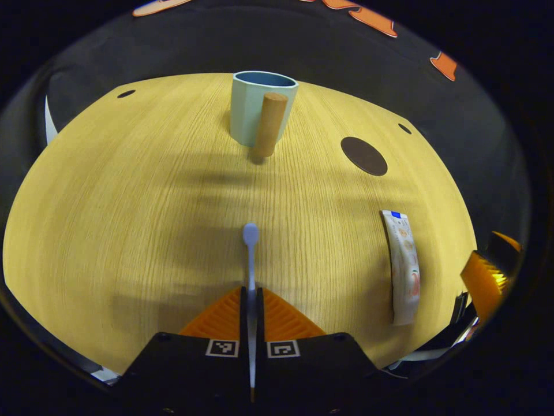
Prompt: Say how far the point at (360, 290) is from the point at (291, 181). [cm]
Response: 17.0 centimetres.

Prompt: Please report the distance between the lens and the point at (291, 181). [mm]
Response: 229 millimetres.

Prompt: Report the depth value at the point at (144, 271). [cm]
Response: 13.3 centimetres.

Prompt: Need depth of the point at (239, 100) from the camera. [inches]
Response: 7.4 inches.

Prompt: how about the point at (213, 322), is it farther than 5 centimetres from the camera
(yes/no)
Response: Yes.

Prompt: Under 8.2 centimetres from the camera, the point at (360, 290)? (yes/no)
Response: No.

